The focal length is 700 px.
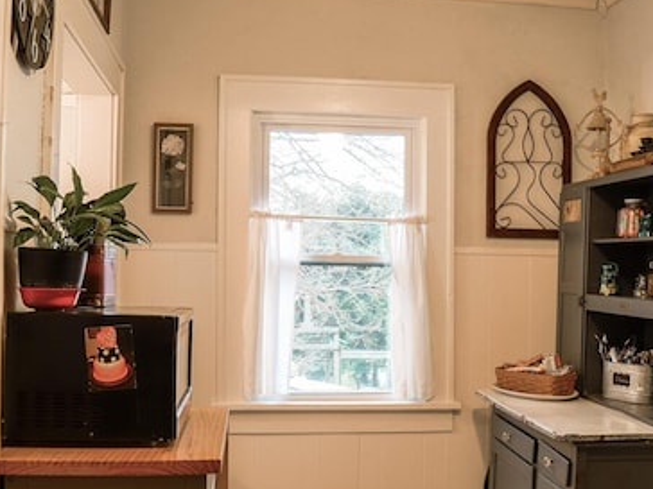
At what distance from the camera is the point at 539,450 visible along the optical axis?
2671 mm

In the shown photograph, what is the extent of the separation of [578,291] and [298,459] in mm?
1515

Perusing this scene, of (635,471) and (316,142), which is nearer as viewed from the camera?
(635,471)

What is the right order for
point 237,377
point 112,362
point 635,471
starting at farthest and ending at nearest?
point 237,377 > point 635,471 > point 112,362

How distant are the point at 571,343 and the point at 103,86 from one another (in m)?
2.31

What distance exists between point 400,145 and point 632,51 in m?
1.17

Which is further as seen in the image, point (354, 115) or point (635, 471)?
point (354, 115)

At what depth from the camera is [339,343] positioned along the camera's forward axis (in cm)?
342

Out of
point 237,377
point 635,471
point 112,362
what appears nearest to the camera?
point 112,362

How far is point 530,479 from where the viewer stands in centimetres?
273

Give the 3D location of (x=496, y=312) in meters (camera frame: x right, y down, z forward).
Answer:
(0.84, 0.34, 3.40)

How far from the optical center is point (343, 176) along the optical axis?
3433 mm

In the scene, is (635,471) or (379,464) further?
(379,464)

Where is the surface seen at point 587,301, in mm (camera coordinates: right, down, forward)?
(1153, 253, 3021)

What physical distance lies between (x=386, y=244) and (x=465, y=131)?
674mm

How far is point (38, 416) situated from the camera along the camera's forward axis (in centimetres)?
170

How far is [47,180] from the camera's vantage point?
1828 mm

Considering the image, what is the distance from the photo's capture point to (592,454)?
2.37m

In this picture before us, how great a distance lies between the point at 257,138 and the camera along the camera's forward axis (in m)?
3.42

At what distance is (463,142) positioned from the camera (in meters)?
3.42

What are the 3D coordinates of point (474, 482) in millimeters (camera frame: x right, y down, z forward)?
(724, 1166, 3349)

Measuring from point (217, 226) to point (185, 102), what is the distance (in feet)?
1.95

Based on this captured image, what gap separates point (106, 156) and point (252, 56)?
825mm
